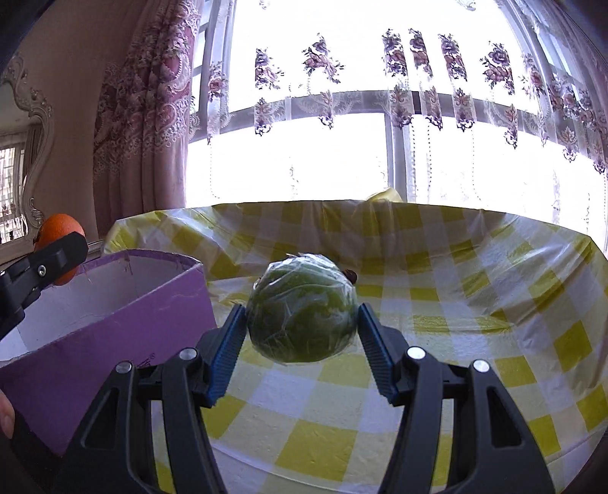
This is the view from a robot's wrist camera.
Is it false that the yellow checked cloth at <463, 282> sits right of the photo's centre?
no
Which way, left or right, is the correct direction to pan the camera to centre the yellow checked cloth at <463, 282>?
right
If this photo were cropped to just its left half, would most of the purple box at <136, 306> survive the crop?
yes
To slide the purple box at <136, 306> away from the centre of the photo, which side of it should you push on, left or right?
right
